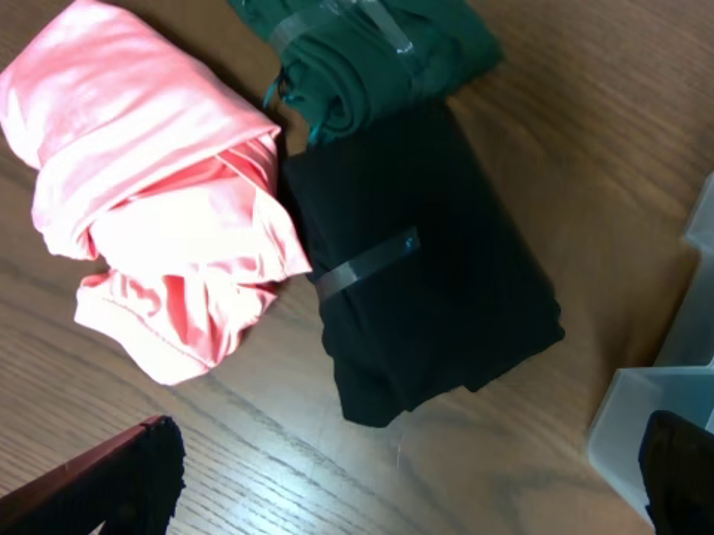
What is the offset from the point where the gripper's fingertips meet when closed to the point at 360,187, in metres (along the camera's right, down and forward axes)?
(-0.005, -0.081, 0.191)

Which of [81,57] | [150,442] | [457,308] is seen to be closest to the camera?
[150,442]

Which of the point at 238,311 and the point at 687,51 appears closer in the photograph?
the point at 238,311

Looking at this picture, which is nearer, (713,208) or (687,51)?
(713,208)

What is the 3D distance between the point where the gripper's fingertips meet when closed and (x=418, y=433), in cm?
23.2

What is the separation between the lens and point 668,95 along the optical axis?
33.3 centimetres

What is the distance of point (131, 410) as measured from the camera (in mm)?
320

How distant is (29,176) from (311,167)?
197mm

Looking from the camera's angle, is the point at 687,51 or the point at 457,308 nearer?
the point at 457,308

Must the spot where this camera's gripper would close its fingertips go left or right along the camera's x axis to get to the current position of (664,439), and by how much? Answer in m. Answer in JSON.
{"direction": "right", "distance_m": 0.048}

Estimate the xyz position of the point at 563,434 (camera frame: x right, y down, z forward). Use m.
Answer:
(0.137, 0.111, 0.309)

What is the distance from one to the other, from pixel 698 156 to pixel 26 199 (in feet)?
1.532

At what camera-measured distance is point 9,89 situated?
1.009ft

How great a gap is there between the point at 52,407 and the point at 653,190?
0.428 metres

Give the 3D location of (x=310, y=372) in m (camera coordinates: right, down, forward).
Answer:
(-0.030, 0.068, 0.319)

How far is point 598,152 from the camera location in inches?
12.99

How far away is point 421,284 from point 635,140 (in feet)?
0.656

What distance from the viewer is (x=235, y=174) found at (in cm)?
29.5

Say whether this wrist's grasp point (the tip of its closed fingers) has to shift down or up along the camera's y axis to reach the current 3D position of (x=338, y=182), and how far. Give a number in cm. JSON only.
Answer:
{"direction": "up", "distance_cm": 8.4}

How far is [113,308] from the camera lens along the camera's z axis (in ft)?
0.963

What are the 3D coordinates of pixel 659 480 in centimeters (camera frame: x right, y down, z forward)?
(5.6, 4.0, 8.4)

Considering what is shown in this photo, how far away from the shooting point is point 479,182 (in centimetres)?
29.9

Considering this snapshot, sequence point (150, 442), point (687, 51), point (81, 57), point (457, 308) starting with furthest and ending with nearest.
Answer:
point (687, 51), point (81, 57), point (457, 308), point (150, 442)

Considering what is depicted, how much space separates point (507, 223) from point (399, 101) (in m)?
0.102

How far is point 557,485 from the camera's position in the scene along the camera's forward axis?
0.305 meters

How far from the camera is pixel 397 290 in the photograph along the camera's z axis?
27.5 cm

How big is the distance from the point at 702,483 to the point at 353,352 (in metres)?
0.216
